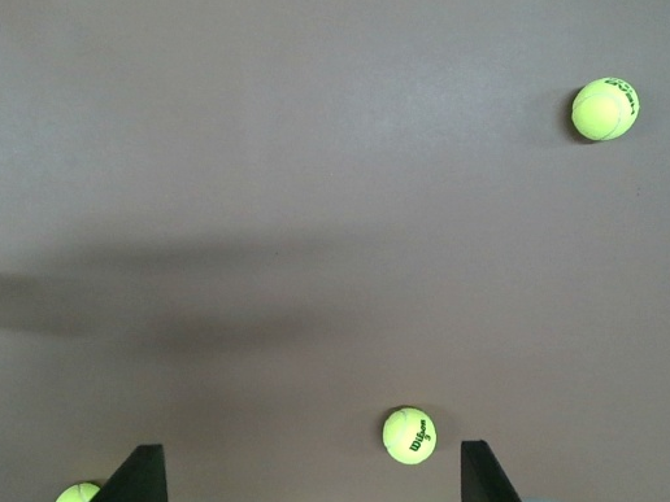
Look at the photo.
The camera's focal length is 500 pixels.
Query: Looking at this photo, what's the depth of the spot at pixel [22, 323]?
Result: 66.9 centimetres
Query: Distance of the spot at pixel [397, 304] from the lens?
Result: 63.9 centimetres
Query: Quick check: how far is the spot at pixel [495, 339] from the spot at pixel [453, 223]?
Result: 16.2 centimetres
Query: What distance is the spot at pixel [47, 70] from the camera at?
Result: 60.6 centimetres
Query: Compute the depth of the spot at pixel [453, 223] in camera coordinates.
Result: 61.6 centimetres
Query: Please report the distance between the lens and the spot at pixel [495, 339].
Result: 64.1 centimetres
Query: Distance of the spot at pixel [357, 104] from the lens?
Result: 59.5 centimetres
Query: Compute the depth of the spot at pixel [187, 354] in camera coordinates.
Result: 66.6 centimetres
